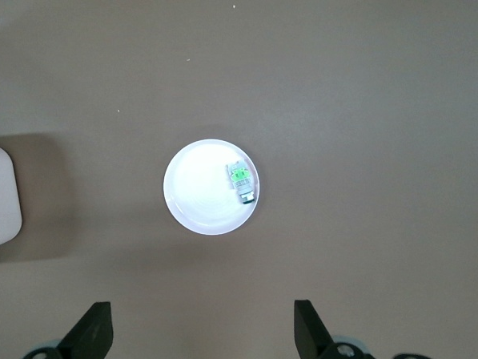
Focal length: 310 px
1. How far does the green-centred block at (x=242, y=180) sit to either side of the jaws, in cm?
Just about 4.9cm to the right.
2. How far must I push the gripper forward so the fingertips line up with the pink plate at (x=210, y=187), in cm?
Roughly 44.9cm ahead of the tips.
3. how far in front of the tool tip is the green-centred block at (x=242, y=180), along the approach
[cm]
42.4cm in the pointing direction.
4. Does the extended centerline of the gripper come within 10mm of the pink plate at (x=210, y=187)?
No.
